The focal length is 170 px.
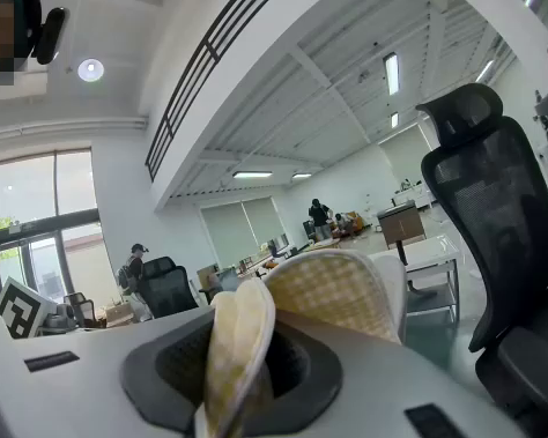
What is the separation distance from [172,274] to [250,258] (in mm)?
3802

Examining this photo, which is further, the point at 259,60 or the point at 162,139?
the point at 162,139

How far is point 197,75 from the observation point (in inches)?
74.08

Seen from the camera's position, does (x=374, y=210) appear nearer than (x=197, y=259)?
No

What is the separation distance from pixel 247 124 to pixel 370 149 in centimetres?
421.6

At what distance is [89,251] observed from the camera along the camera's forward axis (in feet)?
7.538

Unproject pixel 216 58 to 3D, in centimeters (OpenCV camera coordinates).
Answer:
(-59.8, -196.4, 159.6)

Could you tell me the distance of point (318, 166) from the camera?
5736 millimetres

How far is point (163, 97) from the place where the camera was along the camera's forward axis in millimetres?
2705

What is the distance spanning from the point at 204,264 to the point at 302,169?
157.17 inches

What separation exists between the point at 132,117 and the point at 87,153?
4.693 feet

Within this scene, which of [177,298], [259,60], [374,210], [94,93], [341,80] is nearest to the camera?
[259,60]

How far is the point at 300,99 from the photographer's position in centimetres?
238.5

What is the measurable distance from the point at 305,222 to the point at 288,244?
106.5cm

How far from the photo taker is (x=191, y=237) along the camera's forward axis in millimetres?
3915

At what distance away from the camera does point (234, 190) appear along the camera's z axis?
17.629ft

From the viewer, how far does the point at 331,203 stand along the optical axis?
19.564ft

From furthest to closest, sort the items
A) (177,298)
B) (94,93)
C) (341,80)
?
(94,93) > (341,80) > (177,298)

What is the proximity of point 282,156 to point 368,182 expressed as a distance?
282.9 cm

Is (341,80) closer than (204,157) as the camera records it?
Yes

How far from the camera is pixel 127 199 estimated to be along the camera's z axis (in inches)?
116.56

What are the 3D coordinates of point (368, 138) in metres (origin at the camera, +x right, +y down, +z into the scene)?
(2.830, -2.330, 4.750)

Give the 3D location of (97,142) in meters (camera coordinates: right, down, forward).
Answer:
(-3.955, -1.823, 2.577)
